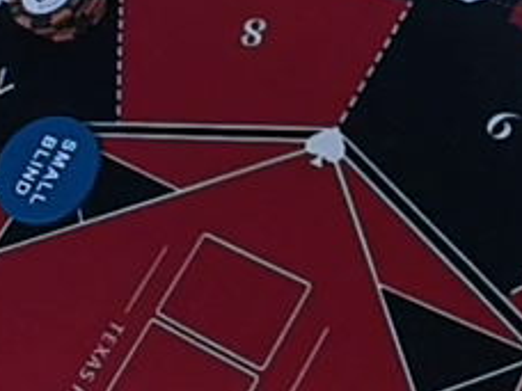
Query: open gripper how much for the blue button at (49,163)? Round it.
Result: 5 cm
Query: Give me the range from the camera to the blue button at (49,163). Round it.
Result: 31 cm
